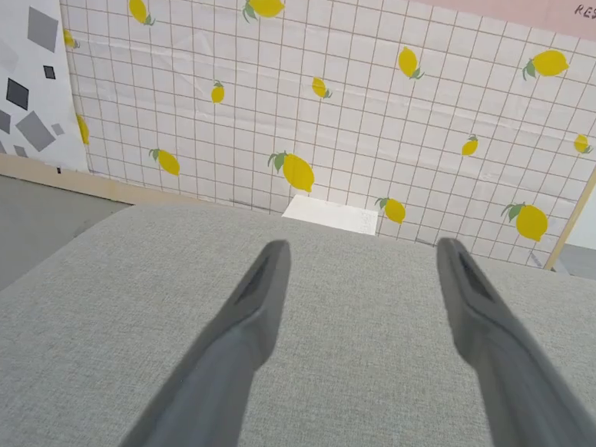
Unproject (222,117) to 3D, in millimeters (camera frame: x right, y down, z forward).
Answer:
(-173, -249, 899)

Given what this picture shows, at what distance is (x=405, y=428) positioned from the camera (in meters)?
0.215

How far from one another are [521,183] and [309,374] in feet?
2.516

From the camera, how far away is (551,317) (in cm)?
31.1

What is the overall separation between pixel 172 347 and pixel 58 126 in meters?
0.973

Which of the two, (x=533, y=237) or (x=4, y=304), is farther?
(x=533, y=237)

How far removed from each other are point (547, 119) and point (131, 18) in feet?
2.981

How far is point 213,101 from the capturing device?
0.885 metres

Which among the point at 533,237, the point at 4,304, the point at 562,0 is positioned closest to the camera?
the point at 4,304

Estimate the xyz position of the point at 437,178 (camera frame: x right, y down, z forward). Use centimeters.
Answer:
(32.4, -10.7, 84.0)

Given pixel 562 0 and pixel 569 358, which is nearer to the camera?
pixel 569 358

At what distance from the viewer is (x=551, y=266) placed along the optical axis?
0.865m

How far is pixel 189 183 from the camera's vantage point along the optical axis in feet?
3.328

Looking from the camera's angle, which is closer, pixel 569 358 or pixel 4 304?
pixel 569 358

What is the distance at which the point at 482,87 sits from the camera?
0.728 meters

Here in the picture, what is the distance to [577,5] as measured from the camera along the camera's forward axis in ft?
2.035

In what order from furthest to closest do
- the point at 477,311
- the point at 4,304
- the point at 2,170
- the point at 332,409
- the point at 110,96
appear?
the point at 2,170
the point at 110,96
the point at 4,304
the point at 332,409
the point at 477,311

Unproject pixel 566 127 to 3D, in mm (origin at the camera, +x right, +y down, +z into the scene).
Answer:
(565, -206, 716)

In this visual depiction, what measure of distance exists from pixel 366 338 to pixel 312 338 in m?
0.041

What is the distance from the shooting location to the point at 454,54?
71.4 cm

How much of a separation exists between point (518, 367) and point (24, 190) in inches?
52.33

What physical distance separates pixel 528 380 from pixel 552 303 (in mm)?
347

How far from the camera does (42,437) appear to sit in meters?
0.211
